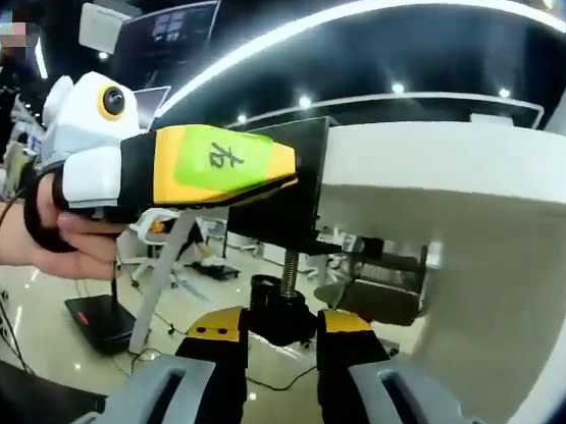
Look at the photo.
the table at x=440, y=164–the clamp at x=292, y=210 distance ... 56 millimeters
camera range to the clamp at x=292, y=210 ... 83 millimeters
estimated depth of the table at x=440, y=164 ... 53 millimeters
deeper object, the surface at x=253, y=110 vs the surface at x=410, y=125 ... The surface at x=253, y=110
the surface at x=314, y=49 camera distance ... 2245 millimeters
